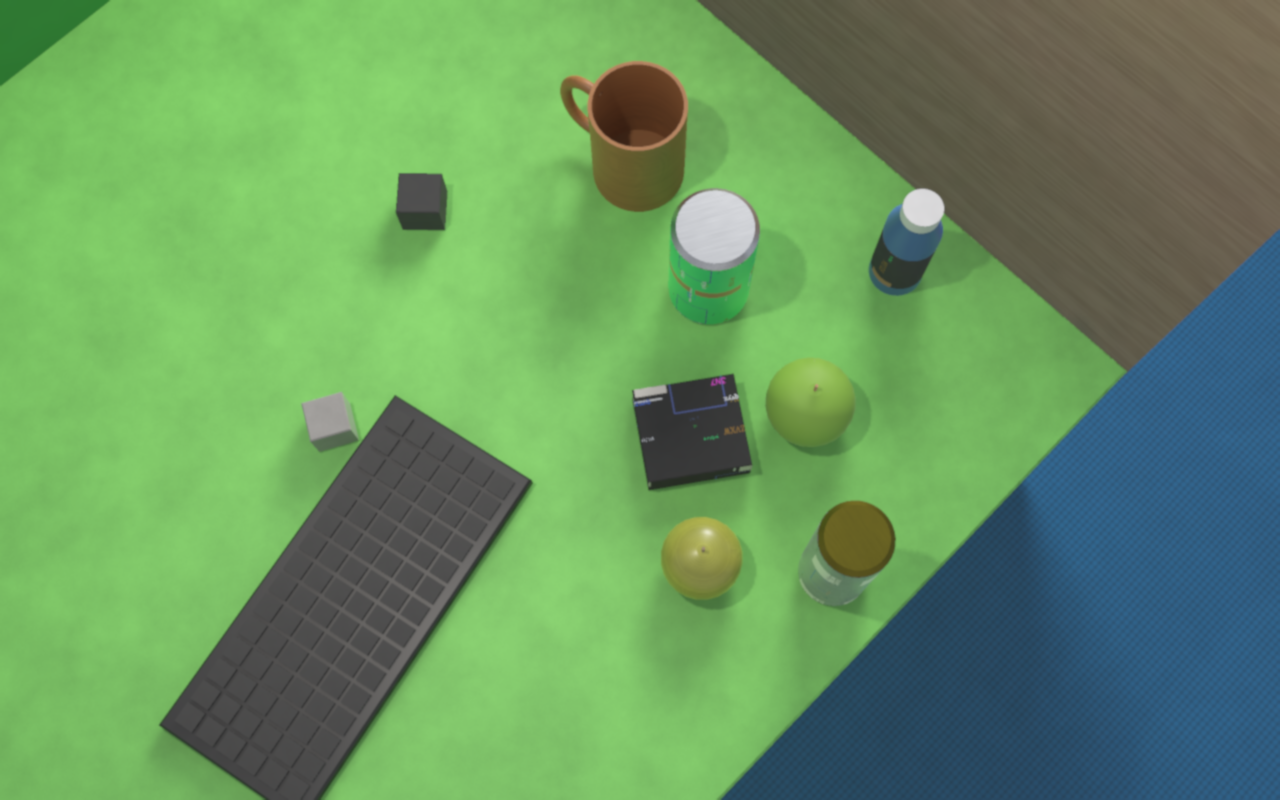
Query: What's the depth to the box @ <691, 432>? A rough figure will do. Reply in plain English.
Result: The estimated depth of the box @ <691, 432> from the camera is 1061 mm.
Query: Compute the depth of the block @ <421, 201> in camera coordinates. A rough figure will do. Reply in plain English.
Result: As far as I can tell, the block @ <421, 201> is 1111 mm from the camera.
Query: What's the depth to the bottle @ <907, 243>? A rough figure will do. Reply in plain English.
Result: Measured from the camera, the bottle @ <907, 243> is 1035 mm away.
